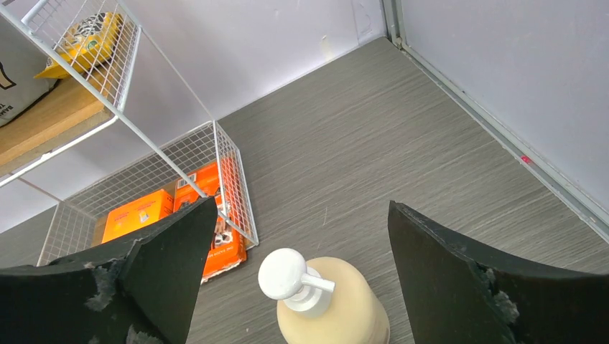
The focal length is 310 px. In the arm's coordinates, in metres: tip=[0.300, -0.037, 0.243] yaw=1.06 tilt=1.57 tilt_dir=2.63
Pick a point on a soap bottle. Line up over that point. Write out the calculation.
Soap bottle: at (330, 311)
Spot straight below the gripper: (358, 285)
Error right in the picture: about -0.019 m
Error up in the picture: about -0.020 m
Picture right, in the arm's axes = (cos(yaw), sin(yaw)) = (cos(1.06), sin(1.06)) = (0.489, 0.872)
Picture up, in the arm's axes = (-sin(yaw), cos(yaw)) = (-0.872, 0.489)
Move = error right * picture right + error up * picture up = -0.019 * (0.489, 0.872) + (-0.020) * (-0.872, 0.489) = (0.008, -0.026) m
Target = tip + move = (0.300, -0.037) + (0.008, -0.026) = (0.308, -0.063) m
Distance to move = sqrt(0.008^2 + (-0.026)^2) = 0.027 m
Lined up to begin with (within 0.02 m)? 0.027 >= 0.02, so no
